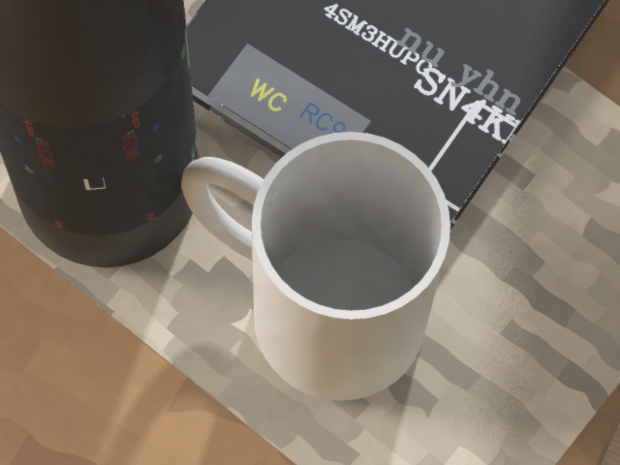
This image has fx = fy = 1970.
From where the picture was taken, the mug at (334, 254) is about 80.4 centimeters away.
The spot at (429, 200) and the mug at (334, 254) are 10.3 centimeters apart.
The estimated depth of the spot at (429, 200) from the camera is 70.9 centimeters.
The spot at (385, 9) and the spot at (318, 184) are 11.8 centimeters apart.
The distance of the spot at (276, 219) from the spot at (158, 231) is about 6.4 centimeters.
